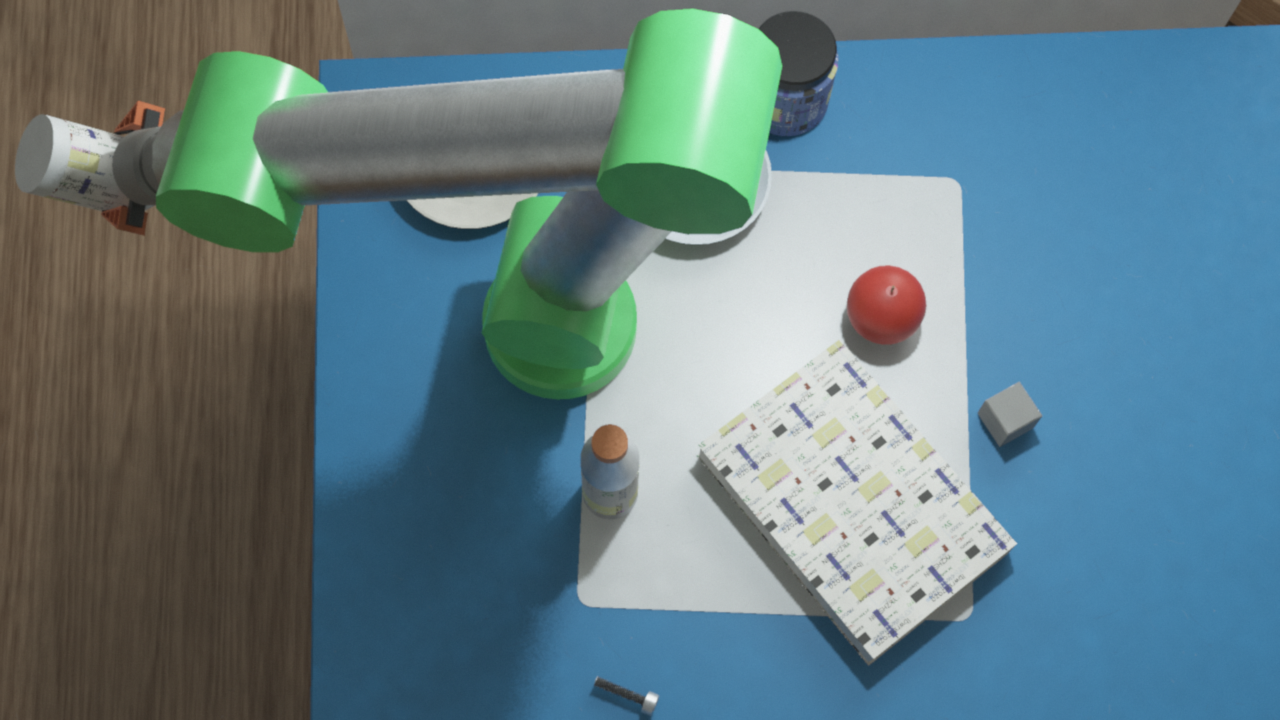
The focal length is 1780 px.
If I drew a straight line from the jar at pixel x=801, y=70 to the spot at pixel x=728, y=452, how long would it be? Answer in centimeters. No need to be exact.
About 36 cm apart.

So how far away from us is the book at pixel x=854, y=500 in this picture? Answer in centimeters. No need to be exact.
Depth: 157 cm.

Camera-to-cube at pixel x=1009, y=414 range? Answer in centimeters. No need to be exact.
About 160 cm from the camera.

Compute the depth of the jar at pixel x=801, y=70 in camera coordinates. Answer in centimeters. No need to be exact.
The depth is 164 cm.

Of the spot at pixel x=142, y=270 and the bottle at pixel x=69, y=164, which sits deeper in the scene?
The spot at pixel x=142, y=270 sits farther back.

I'd like the distance from the camera to the spot at pixel x=755, y=442. Answer in centimeters. No need to be exact.
About 159 cm.

What is the depth value of the spot at pixel x=294, y=639? Answer in centimeters. No need to be exact.
Around 233 cm.

